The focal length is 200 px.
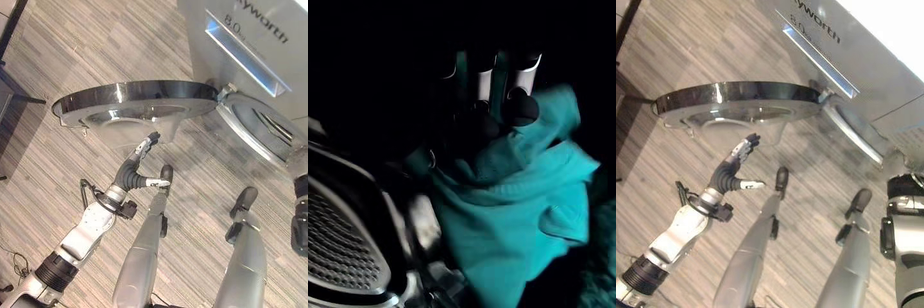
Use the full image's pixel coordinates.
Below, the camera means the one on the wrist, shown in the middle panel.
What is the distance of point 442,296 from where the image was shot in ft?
0.309

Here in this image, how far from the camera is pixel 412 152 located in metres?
0.091

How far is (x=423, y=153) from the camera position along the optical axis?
0.090m

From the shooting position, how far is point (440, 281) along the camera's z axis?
9.5 centimetres

